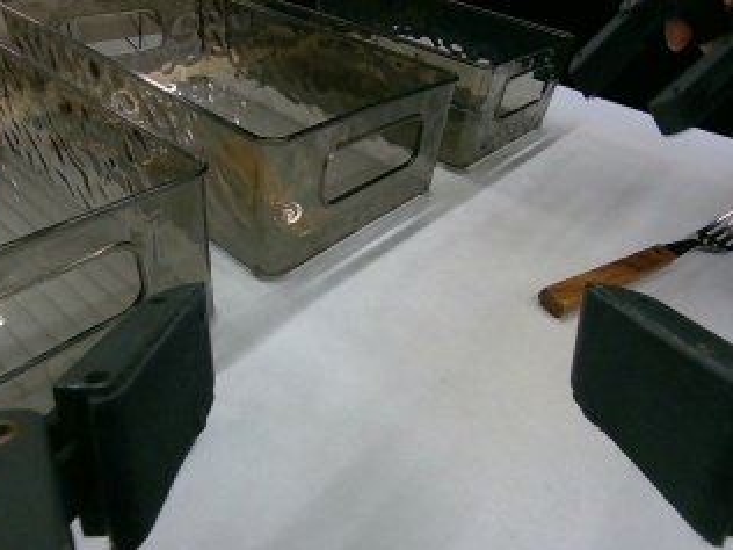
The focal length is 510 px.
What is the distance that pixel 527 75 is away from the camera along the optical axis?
376 mm

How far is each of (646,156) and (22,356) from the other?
1.529 ft

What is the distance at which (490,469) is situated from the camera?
0.616 feet

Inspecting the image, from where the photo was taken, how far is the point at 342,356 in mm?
222

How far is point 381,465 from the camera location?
7.24 inches

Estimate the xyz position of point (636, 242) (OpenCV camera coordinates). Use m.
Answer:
(0.173, -0.021, 0.326)

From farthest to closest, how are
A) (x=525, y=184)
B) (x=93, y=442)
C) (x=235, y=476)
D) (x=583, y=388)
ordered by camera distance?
(x=525, y=184), (x=235, y=476), (x=583, y=388), (x=93, y=442)

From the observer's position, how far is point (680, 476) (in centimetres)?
7.6

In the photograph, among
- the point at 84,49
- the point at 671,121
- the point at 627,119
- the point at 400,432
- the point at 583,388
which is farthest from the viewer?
the point at 627,119

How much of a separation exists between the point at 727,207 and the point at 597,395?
0.37 meters

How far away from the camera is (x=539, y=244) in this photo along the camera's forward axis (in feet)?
1.02

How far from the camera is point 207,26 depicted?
0.42 m

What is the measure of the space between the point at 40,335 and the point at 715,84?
0.32 m

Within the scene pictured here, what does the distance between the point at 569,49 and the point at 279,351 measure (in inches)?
13.99

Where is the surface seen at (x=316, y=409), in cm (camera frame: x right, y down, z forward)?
(-2.0, 5.3, 19.9)

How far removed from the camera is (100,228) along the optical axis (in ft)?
0.51

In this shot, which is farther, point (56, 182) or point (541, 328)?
point (56, 182)

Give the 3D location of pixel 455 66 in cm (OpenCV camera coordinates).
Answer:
(5.8, -13.6, 33.1)

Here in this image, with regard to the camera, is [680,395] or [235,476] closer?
[680,395]

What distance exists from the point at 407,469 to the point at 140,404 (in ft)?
0.45

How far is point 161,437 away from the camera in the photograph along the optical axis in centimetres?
7.4

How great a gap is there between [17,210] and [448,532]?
271mm

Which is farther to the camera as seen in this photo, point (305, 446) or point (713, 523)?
point (305, 446)
